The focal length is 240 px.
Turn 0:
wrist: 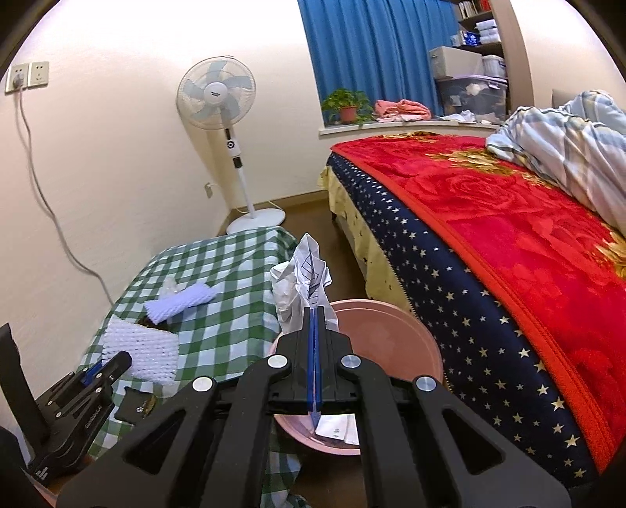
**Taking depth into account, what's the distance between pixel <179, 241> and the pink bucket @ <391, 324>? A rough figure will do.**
Approx. 936 mm

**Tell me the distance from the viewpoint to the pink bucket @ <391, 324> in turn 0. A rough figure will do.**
Approx. 375 mm

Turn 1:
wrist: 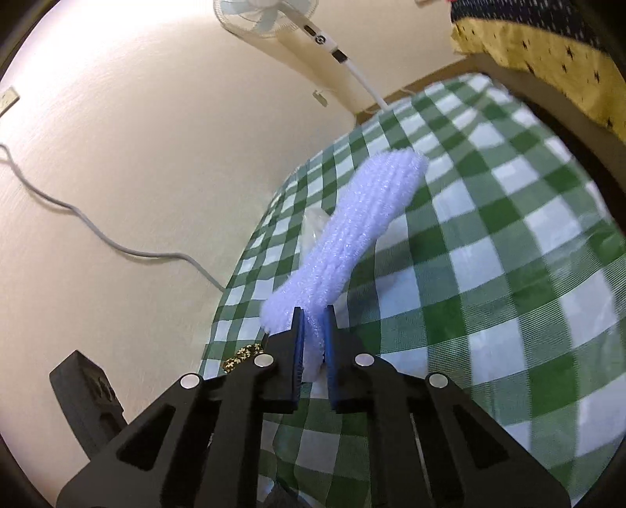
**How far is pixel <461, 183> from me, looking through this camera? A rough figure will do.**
Approx. 160 mm

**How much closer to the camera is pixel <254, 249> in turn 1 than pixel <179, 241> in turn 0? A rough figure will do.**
553 mm

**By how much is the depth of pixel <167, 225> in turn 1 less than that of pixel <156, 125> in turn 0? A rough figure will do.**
437 mm

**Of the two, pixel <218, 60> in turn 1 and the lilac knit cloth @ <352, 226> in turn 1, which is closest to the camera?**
The lilac knit cloth @ <352, 226> in turn 1

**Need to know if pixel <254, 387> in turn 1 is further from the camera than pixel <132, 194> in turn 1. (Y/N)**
N

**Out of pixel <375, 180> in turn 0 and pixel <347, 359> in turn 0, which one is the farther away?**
Pixel <375, 180> in turn 0

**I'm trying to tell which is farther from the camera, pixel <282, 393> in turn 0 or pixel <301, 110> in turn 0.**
Pixel <301, 110> in turn 0

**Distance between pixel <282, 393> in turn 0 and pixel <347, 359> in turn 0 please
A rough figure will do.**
Approx. 26 mm

